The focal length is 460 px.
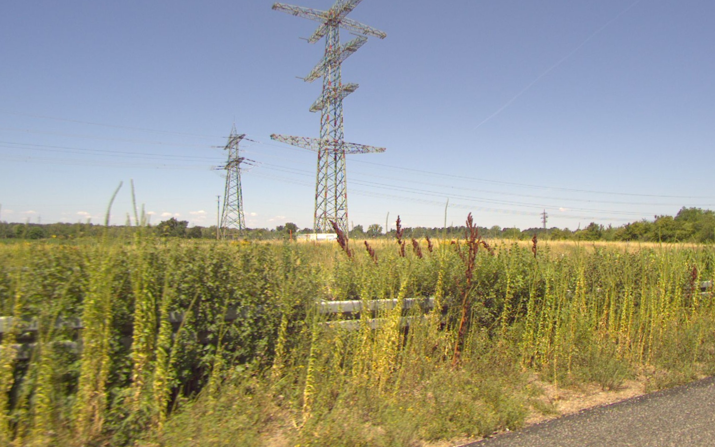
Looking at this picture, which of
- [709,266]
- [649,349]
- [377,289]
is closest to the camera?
[377,289]

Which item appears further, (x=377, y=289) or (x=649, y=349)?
(x=649, y=349)

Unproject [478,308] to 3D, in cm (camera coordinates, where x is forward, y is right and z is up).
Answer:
(526, 140, -94)

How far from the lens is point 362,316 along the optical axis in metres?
4.57

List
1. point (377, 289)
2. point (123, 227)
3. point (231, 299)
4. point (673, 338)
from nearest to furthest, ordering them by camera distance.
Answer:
point (123, 227), point (231, 299), point (377, 289), point (673, 338)

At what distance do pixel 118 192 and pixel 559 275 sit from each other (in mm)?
5283

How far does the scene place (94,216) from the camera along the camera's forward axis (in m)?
3.38

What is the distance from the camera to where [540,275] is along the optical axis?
5430mm

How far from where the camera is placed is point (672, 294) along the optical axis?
6637mm

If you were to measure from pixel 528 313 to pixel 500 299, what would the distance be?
36 cm

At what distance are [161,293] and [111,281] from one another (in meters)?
0.35

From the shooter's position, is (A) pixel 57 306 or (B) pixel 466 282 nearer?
(A) pixel 57 306

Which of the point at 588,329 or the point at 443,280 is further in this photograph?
the point at 588,329

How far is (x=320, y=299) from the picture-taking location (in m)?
4.38

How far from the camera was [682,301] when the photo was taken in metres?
6.65

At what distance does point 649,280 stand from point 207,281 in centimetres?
662

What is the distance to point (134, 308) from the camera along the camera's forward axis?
11.9 ft

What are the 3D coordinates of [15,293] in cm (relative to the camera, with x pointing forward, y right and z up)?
(349, -257, -51)

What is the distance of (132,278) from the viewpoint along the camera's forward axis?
11.7ft

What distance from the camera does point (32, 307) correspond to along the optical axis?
3.25 meters

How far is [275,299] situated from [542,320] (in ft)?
10.6

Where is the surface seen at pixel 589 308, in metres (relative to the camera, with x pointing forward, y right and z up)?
(5.64, 2.88, -1.01)

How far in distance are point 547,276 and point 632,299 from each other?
5.28 feet
